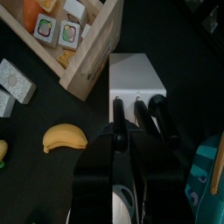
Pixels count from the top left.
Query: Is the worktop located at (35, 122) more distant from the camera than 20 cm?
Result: yep
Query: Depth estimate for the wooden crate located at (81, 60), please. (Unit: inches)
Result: 6.7 in
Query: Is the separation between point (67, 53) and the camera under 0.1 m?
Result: nope
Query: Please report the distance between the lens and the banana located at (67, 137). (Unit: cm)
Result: 26.5 cm
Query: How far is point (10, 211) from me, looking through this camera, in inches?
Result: 11.2 in
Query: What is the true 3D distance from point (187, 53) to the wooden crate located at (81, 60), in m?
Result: 0.235 m
